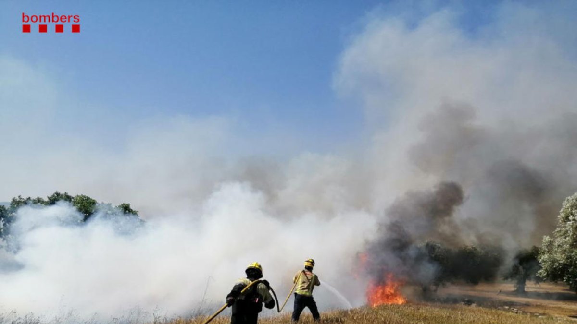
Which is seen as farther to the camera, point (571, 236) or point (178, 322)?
point (571, 236)

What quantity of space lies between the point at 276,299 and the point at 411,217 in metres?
26.9

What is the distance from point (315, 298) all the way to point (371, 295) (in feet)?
14.3

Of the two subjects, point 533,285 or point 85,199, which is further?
point 533,285

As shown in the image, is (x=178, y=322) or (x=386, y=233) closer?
(x=178, y=322)

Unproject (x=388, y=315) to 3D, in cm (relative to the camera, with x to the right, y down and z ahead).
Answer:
(416, 637, 1431)

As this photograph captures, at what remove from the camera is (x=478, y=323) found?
47.8ft

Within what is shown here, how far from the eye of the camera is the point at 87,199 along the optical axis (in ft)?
127

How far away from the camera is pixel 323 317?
12.4 metres

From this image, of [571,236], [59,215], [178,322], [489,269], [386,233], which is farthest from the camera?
[489,269]

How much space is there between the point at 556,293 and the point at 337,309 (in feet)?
125

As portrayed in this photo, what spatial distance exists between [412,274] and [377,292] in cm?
424

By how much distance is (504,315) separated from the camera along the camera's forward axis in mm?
19203

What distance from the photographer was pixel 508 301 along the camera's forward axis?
33.7 metres

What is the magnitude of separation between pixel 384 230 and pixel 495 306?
36.4 ft

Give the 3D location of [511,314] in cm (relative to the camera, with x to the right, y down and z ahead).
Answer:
(1326, 907, 2050)

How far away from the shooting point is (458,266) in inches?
1663

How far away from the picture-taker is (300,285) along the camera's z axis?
11148 millimetres

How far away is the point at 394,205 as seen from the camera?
3244 centimetres

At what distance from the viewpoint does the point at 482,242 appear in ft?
140

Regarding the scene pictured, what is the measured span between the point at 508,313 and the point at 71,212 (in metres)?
40.2

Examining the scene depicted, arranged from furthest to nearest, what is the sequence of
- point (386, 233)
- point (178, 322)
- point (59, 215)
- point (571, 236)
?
1. point (59, 215)
2. point (386, 233)
3. point (571, 236)
4. point (178, 322)

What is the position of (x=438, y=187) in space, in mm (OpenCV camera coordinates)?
(14750, 2557, 33938)
